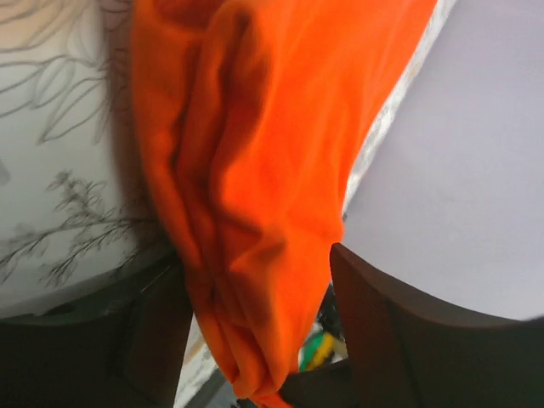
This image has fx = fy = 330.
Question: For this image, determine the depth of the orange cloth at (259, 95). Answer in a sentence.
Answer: The orange cloth lies at roughly 8.8 cm from the camera.

